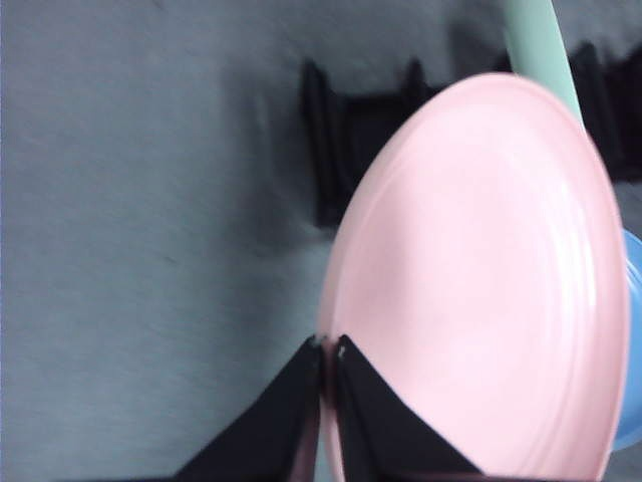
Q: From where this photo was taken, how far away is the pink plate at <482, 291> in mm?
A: Approximately 192 millimetres.
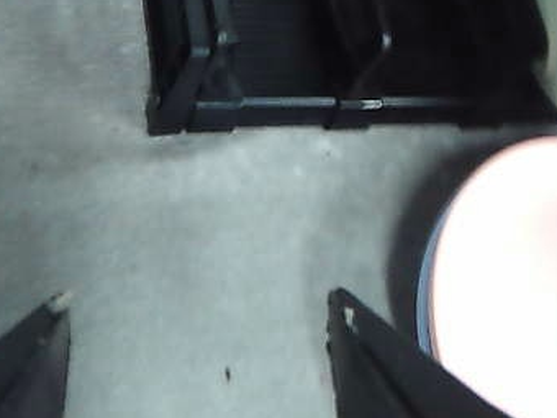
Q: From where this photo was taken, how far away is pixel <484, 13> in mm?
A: Approximately 402 millimetres.
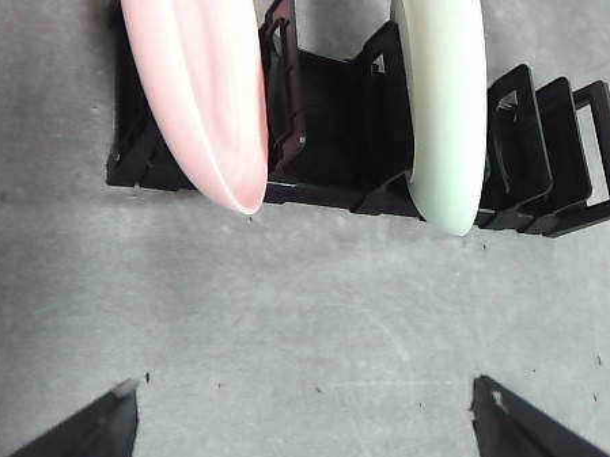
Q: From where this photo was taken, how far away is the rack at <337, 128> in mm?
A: Approximately 450 millimetres.
